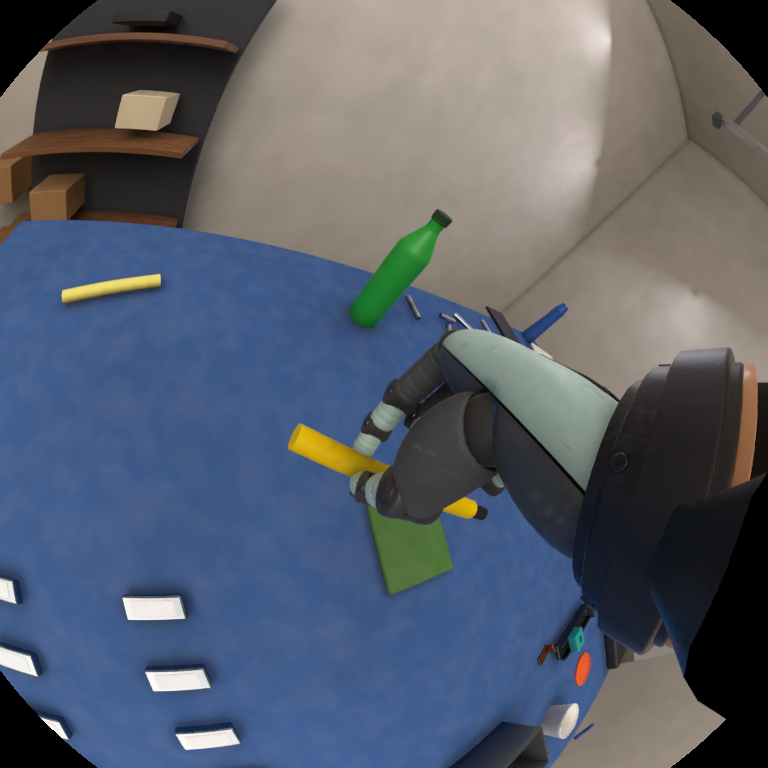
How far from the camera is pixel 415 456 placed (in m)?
0.085

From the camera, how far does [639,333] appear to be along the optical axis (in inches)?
62.79

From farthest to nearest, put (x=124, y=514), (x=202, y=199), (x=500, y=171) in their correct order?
1. (x=500, y=171)
2. (x=202, y=199)
3. (x=124, y=514)

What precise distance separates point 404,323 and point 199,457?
542 millimetres

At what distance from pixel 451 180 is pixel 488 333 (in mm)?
1719

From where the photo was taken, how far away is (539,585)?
1.549 feet

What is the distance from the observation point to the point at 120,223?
0.353m

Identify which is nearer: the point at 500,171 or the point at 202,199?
the point at 202,199

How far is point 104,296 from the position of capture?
28.8 centimetres

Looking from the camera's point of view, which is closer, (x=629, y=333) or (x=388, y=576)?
(x=388, y=576)

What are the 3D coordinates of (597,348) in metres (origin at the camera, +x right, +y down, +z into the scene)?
(1.742, -0.290, 1.898)

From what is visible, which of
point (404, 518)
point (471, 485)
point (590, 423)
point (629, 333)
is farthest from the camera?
point (629, 333)

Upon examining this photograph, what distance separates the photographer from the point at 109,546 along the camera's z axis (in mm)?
170

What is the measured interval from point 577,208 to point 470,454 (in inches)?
101.31

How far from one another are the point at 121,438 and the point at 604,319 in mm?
2717

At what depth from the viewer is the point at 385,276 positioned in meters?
0.503

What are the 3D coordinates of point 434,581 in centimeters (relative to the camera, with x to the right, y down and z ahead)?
(7.8, 30.3, 36.7)

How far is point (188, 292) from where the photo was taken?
1.285 ft

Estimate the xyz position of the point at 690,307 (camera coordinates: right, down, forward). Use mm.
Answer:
(2280, -569, 1214)

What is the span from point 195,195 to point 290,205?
509mm

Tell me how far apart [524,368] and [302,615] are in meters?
0.355

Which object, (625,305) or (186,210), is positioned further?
(625,305)

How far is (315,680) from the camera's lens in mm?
203
